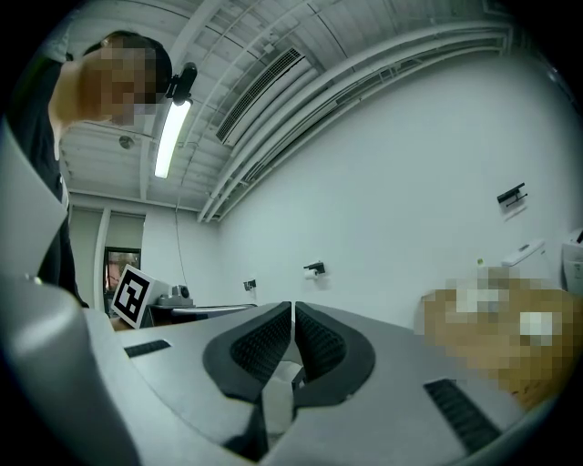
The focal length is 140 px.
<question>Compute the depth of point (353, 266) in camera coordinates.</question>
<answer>1.059 meters, roughly.</answer>
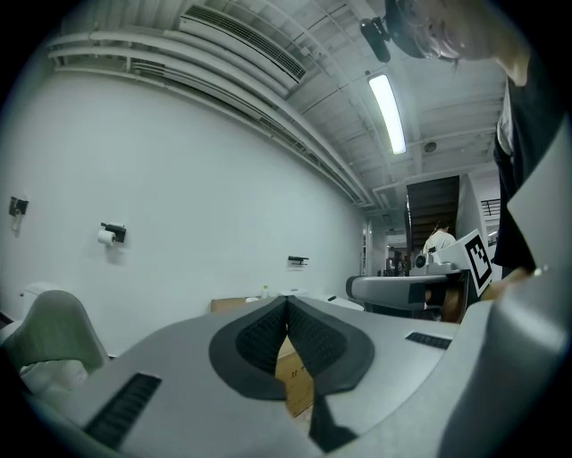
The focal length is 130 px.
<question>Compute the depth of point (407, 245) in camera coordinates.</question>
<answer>3.154 meters, roughly.</answer>
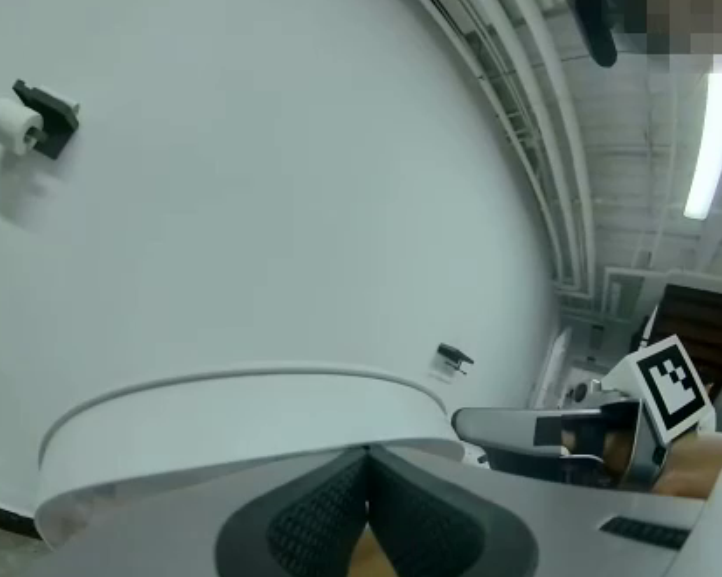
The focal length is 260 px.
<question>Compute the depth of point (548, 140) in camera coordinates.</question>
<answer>1.367 meters, roughly.</answer>
